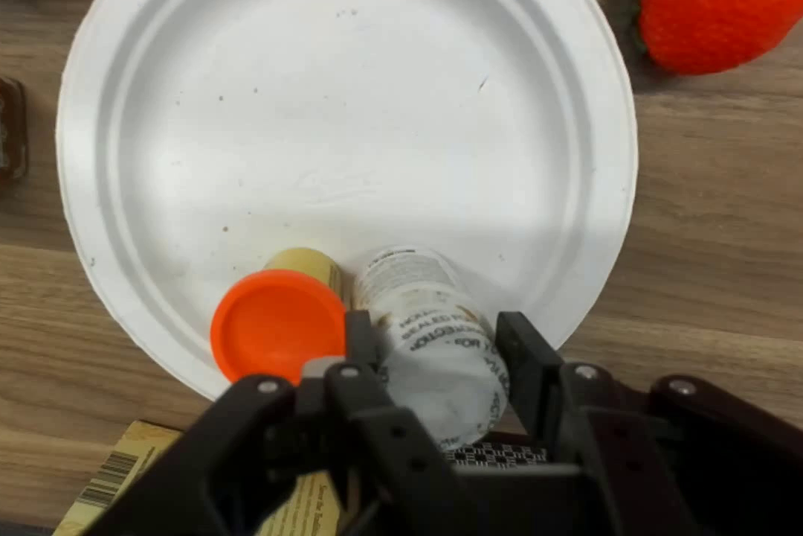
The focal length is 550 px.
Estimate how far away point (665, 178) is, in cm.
21.4
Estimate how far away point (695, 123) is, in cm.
20.6
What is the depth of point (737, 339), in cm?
23.3
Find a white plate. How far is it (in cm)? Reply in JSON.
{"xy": [343, 127], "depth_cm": 21.8}
